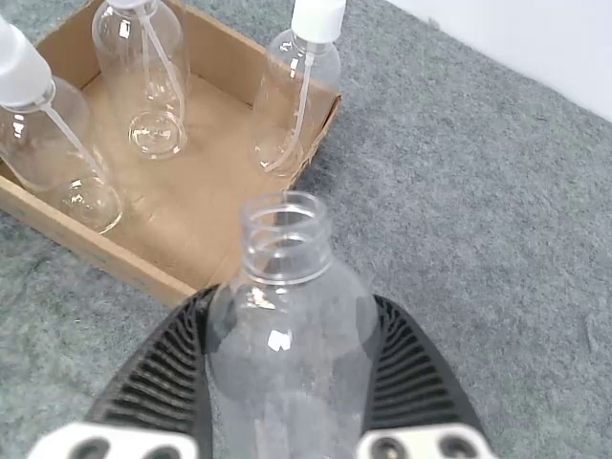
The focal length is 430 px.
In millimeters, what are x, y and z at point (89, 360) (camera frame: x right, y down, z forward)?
(-139, 80, 267)

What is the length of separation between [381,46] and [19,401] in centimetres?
42.6

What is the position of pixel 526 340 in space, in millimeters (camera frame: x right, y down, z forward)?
(170, 88, 347)

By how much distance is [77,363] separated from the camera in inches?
10.40

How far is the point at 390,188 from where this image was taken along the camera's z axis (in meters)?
0.377

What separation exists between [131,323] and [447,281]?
23.9 centimetres

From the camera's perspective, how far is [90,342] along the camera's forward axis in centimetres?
27.2

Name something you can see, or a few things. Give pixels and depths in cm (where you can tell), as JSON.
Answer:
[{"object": "clear topless bottle", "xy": [286, 276]}, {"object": "box", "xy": [191, 191], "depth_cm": 33.6}]

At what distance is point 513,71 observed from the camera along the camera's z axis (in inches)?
18.90

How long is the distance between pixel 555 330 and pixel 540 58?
0.963ft

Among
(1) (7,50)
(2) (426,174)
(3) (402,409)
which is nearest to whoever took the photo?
(3) (402,409)

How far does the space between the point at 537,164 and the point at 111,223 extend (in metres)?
0.390

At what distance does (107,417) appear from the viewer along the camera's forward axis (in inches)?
3.27

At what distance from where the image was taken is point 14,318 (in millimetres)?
265

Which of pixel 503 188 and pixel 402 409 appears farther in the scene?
pixel 503 188

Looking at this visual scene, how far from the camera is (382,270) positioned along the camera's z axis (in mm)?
342

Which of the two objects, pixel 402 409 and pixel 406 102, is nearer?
pixel 402 409

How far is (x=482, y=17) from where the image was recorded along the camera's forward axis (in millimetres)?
455
